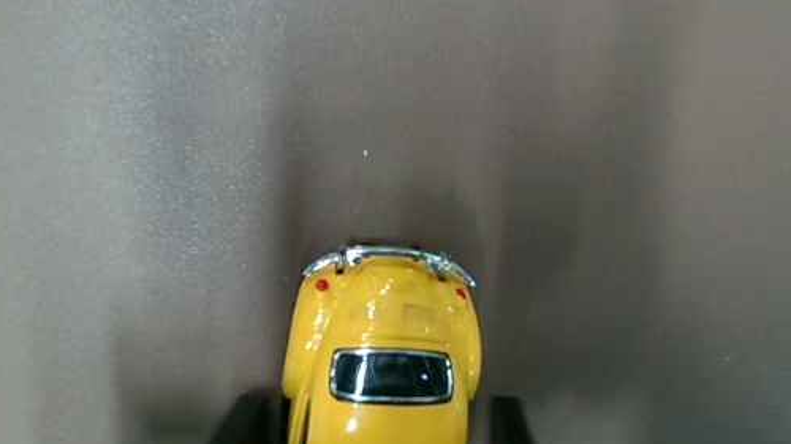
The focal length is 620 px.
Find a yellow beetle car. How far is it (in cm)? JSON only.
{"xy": [383, 349], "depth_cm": 12.4}
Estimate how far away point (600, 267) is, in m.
0.162
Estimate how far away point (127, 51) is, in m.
0.137
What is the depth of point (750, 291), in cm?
17.0
